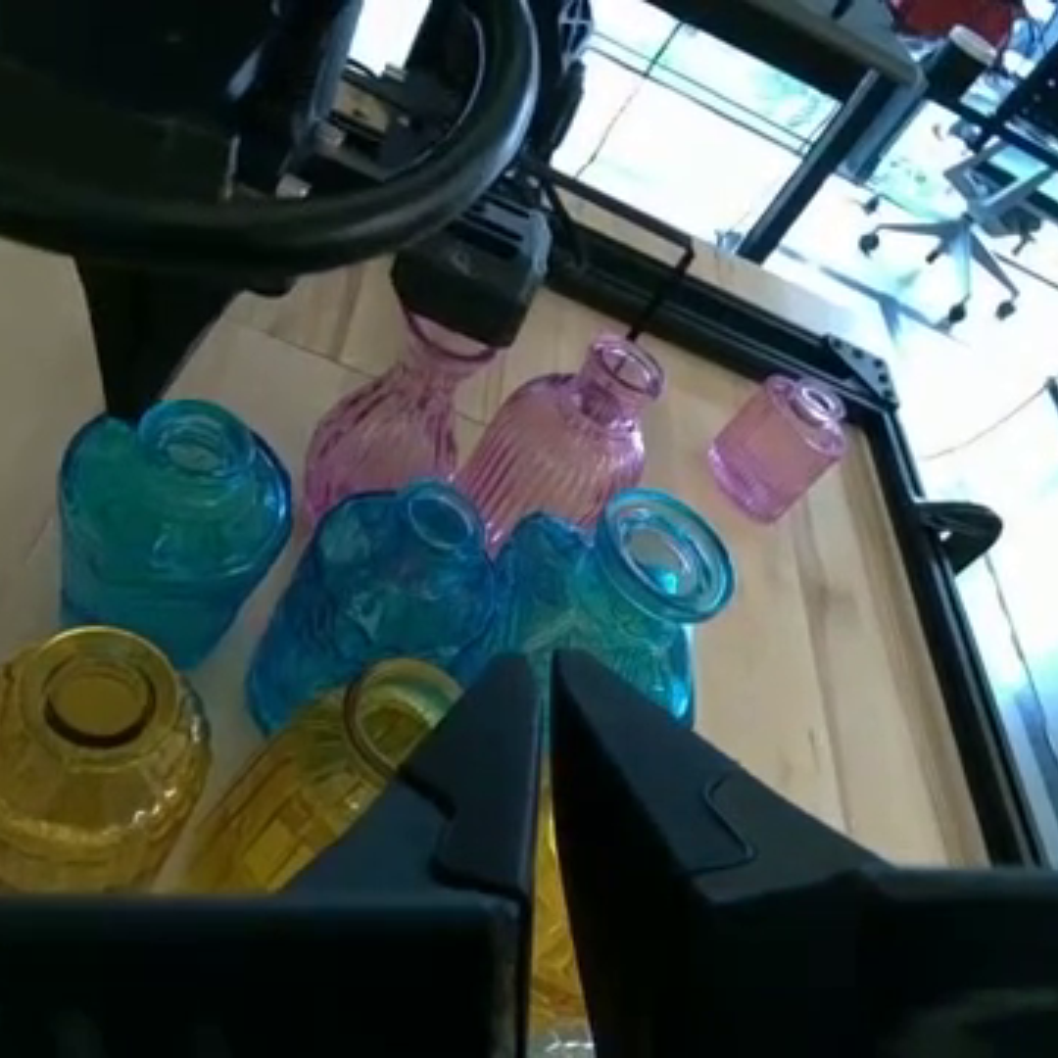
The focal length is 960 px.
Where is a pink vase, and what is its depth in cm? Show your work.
Position in the image: (383, 445)
Endpoints: (336, 404), (454, 455)
Size in pixels = √((454 - 336)² + (455 - 404)²) = 129 px
Real size ≈ 5.0 cm
Depth = focal length · real size / size in pixels = 960 · 5.0 / 129 = 37.2 cm
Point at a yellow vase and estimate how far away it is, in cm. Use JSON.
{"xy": [83, 745], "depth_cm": 21.3}
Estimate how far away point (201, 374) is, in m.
0.43
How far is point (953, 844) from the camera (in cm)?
50.6
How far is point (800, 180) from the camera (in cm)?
263.2
